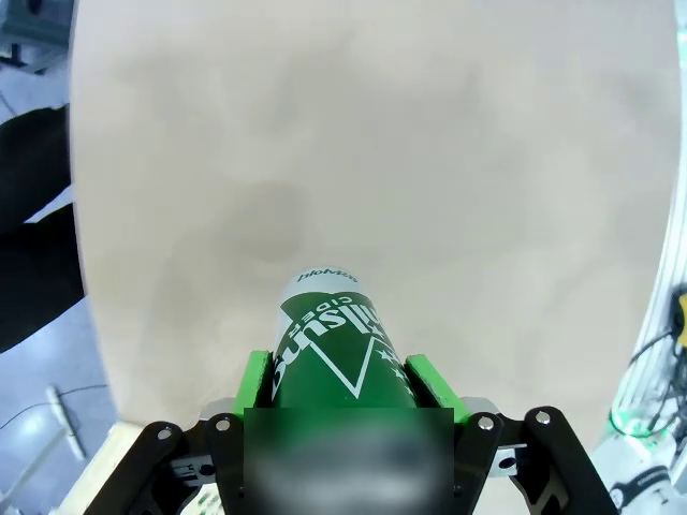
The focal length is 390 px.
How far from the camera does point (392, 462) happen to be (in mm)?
81

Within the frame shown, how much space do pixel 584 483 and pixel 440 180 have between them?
0.258m

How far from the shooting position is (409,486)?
0.254 feet

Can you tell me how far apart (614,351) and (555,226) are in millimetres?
174

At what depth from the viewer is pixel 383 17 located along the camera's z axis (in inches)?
10.04

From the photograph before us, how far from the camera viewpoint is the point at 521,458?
0.093 metres

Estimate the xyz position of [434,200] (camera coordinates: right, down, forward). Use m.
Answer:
(0.073, -0.052, 0.302)

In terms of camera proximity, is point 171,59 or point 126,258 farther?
point 126,258

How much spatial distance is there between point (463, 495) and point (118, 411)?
453 mm

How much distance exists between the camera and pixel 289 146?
0.958 ft

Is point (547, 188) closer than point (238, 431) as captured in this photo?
No

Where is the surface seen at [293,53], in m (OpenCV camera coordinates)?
(-0.037, -0.162, 0.267)

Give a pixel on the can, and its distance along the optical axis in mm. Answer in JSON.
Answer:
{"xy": [334, 348], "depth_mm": 127}

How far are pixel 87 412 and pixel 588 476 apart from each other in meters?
2.048

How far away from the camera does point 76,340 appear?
1.371 metres

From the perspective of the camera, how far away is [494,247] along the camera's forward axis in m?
0.314

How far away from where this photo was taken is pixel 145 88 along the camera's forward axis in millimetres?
277
